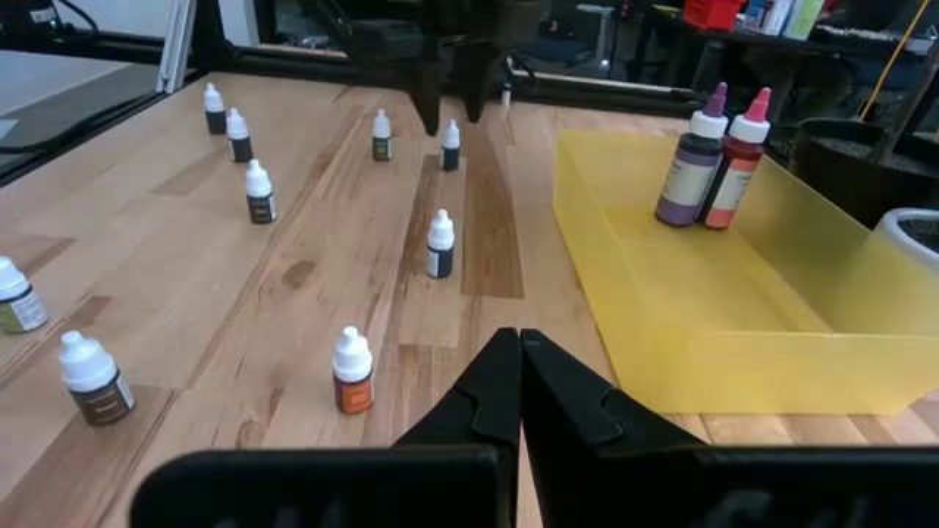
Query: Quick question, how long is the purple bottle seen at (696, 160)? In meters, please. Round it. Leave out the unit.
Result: 0.12
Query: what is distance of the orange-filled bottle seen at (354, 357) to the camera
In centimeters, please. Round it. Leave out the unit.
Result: 23
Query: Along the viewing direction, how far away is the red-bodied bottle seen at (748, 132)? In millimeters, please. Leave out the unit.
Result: 387
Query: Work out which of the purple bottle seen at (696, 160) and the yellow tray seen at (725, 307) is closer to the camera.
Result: yellow tray
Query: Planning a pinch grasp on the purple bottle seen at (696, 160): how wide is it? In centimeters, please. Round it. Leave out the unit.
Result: 4
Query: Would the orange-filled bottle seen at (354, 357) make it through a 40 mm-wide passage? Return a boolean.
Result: True
